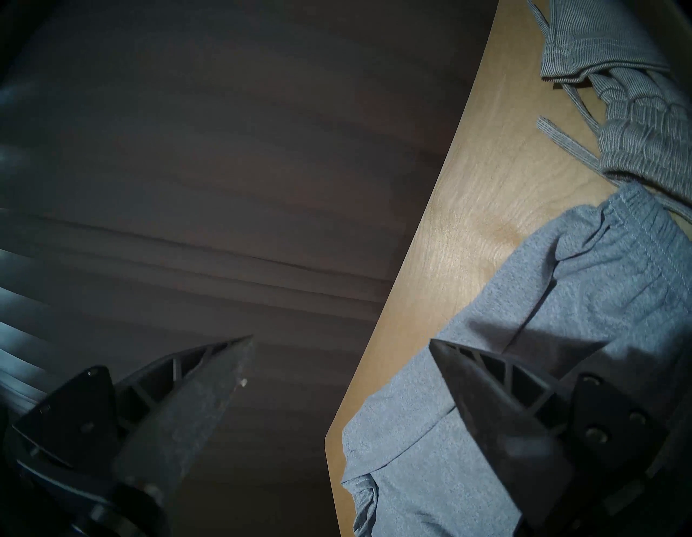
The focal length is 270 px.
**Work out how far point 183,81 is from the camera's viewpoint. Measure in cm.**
57.4 cm.

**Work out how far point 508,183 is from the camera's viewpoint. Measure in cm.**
18.7 cm.

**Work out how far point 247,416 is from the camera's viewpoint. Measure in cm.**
118.2 cm.

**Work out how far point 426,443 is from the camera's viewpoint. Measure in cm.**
20.7 cm.

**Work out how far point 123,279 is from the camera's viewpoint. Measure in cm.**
77.8 cm.

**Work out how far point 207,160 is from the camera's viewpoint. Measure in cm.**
68.3 cm.

